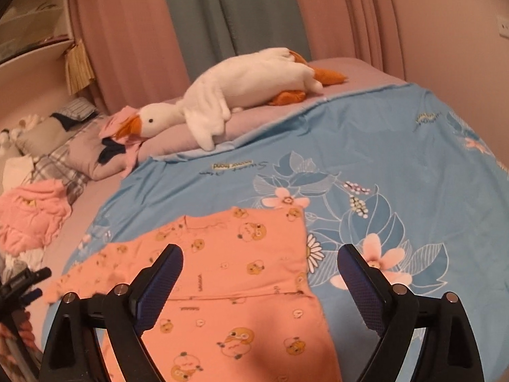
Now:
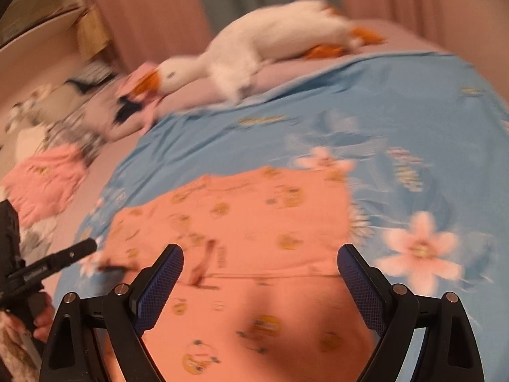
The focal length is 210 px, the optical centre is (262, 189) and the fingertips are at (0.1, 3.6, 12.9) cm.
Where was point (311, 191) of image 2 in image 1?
[274, 226]
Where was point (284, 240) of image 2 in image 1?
[252, 266]
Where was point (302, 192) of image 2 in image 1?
[266, 227]
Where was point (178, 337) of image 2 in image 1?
[166, 351]
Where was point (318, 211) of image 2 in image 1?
[280, 242]
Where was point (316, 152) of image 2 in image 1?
[278, 192]
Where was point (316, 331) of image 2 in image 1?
[283, 339]
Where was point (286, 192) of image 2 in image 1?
[253, 228]
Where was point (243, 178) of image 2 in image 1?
[216, 218]
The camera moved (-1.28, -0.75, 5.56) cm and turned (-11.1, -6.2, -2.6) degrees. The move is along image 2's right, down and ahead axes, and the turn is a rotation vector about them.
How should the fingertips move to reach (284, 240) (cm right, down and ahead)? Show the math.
Same point in image 1: (252, 266)
Lens distortion: too large to triangulate
Depth by eye: about 24.9 cm
Right of the camera = (x - centre x) * depth / focal length = (284 - 262) * 24.9 / 210 = 2.6 cm
Down from the camera = (y - centre y) * depth / focal length = (240 - 189) * 24.9 / 210 = 6.0 cm
From the fingertips = (right, down, depth) - fingertips = (2.6, 6.0, 24.9) - (0.1, 3.6, 12.9) = (2.5, 2.4, 12.0) cm
Between the fingers? no
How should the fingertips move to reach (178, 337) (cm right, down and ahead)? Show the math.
Same point in image 1: (166, 351)
Lens distortion: too large to triangulate
Depth by eye: about 19.3 cm
Right of the camera: about -10.2 cm
Down from the camera: about 18.0 cm
From the fingertips = (right, down, depth) - fingertips = (-10.2, 18.0, 19.3) - (0.1, 3.6, 12.9) = (-10.3, 14.4, 6.4) cm
Between the fingers? no
